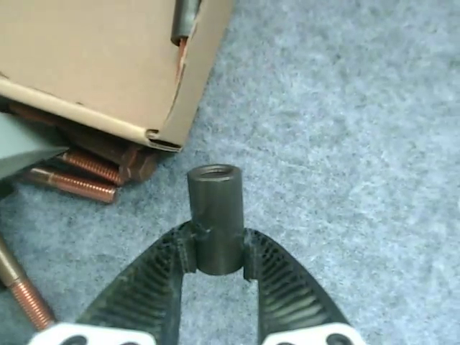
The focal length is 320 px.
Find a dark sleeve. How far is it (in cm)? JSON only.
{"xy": [214, 205], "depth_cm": 9.7}
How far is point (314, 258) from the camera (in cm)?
15.3
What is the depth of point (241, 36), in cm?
15.3
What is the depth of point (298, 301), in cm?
8.6
